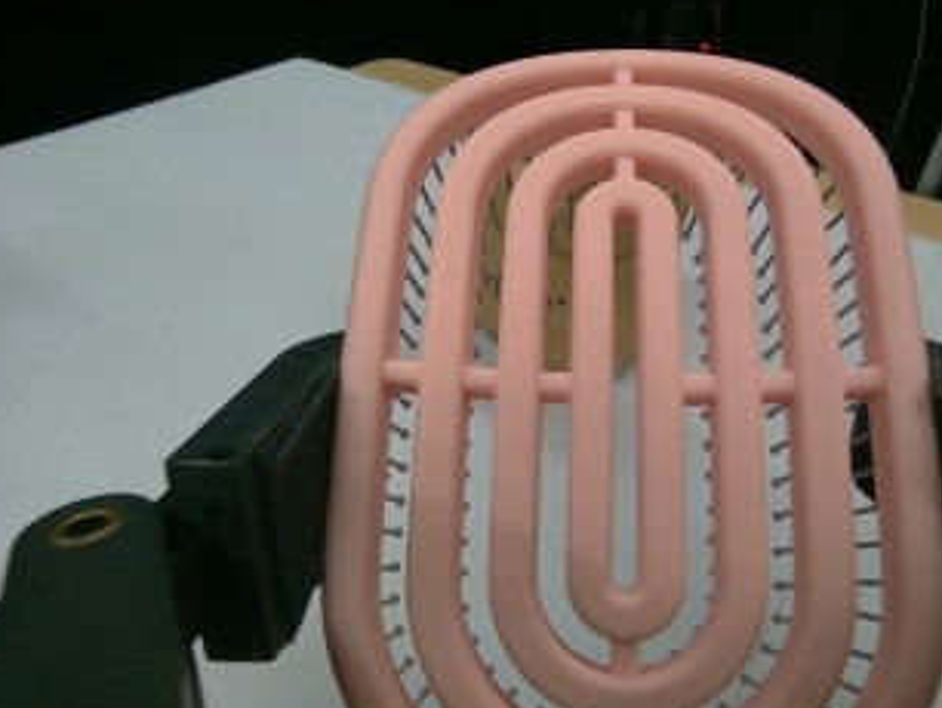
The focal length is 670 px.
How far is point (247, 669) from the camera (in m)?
0.173
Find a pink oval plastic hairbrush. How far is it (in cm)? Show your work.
Location: (521, 481)
Endpoints: (341, 389), (929, 385)
Size in the image = √((929 − 341)² + (389 − 385)²) = 588 px
True size ≈ 6.5 cm
Depth = focal length × true size / size in the image = 670 × 6.5 / 588 = 7.4 cm
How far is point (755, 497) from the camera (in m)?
0.071
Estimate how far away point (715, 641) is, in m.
0.070
